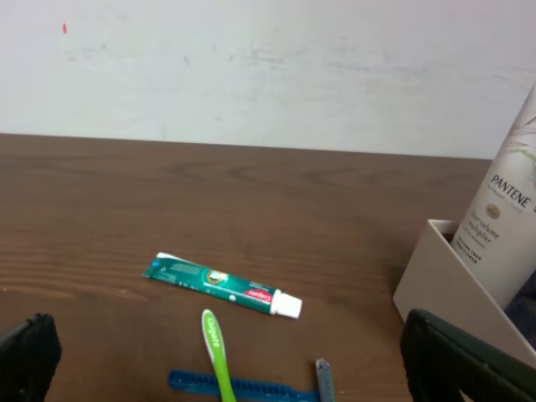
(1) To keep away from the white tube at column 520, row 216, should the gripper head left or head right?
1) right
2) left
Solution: 2)
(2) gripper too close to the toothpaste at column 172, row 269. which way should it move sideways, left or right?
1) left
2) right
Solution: 2)
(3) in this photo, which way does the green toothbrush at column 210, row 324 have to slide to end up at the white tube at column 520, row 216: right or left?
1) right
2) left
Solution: 1)
